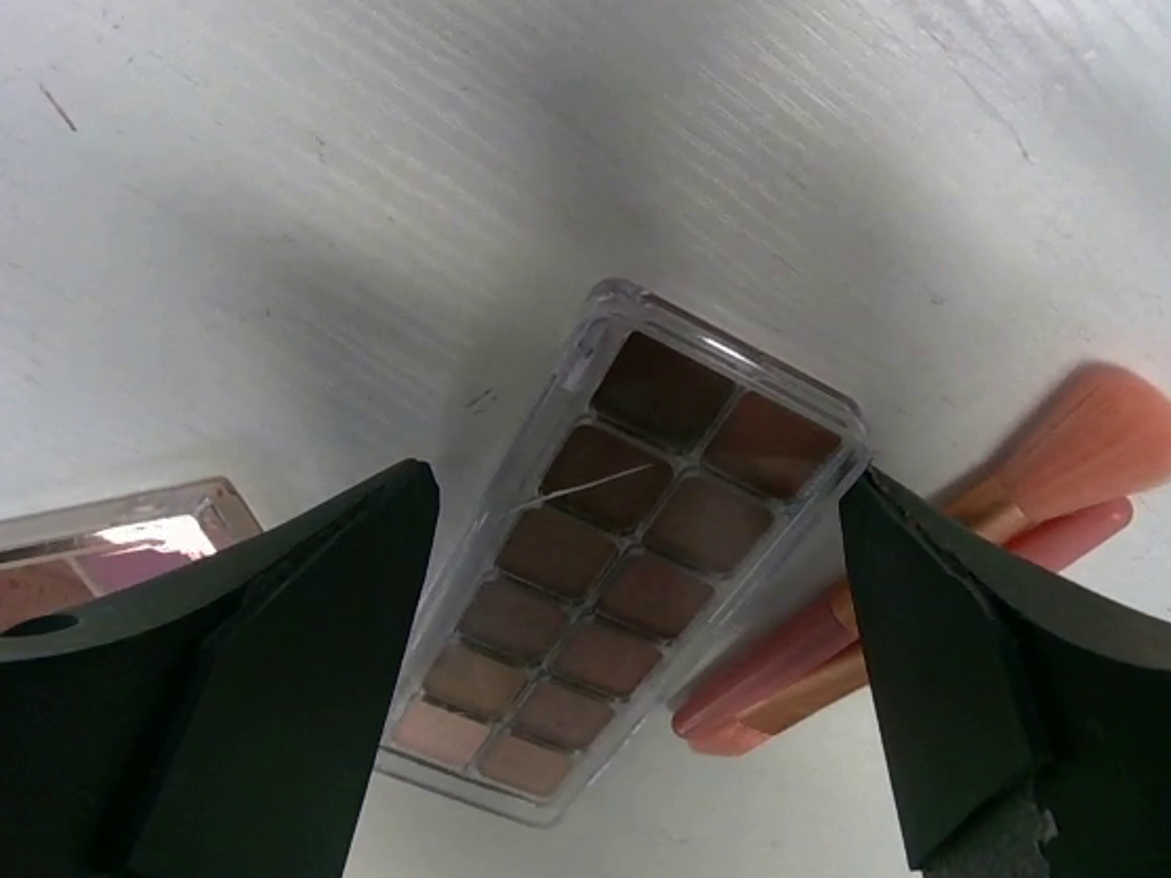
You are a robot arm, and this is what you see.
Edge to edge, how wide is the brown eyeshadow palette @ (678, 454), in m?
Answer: About 0.053 m, judging by the image.
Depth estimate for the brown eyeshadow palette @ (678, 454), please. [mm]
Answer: I'd estimate 142 mm.
